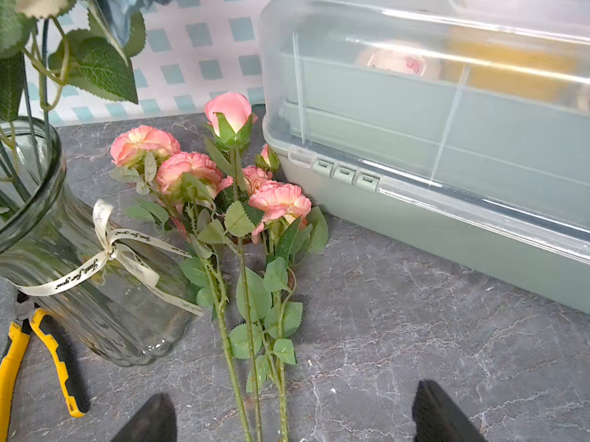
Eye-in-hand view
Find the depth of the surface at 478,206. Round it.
approximately 26 centimeters
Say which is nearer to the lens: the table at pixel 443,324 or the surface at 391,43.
the surface at 391,43
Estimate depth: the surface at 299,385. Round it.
approximately 32 centimeters
